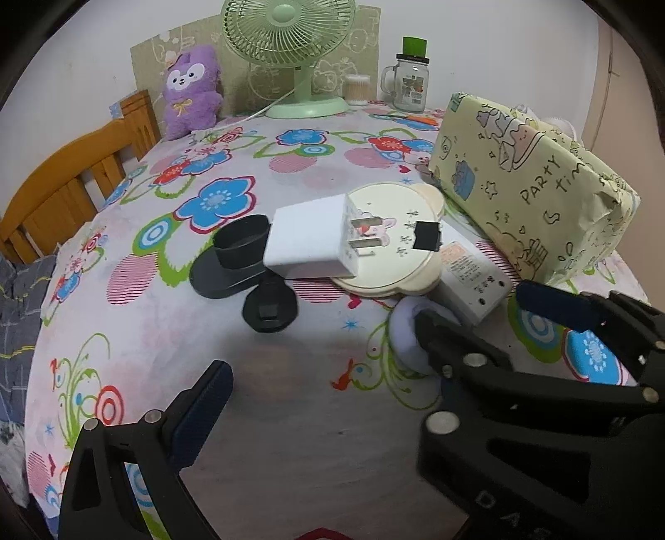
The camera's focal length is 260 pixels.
Could you check which is nearer to the camera, pixel (188,269) or pixel (360,146)? Answer: pixel (188,269)
Does pixel (539,327) appear deeper in the image than pixel (490,219)? Answer: No.
the depth at pixel (323,147), in metres? Answer: 0.286
Measure the straight-line distance from pixel (323,147) to pixel (188,269). (Unit: metres) Answer: 0.226
For pixel (329,81) and pixel (341,502), which is farther from the camera? Answer: pixel (329,81)
